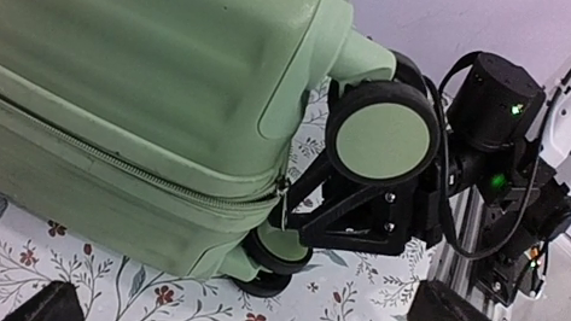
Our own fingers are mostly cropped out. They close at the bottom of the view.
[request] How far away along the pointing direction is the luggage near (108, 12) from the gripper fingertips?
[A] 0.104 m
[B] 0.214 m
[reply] [A] 0.104 m
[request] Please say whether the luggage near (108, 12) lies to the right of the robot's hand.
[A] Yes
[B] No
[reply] [B] No
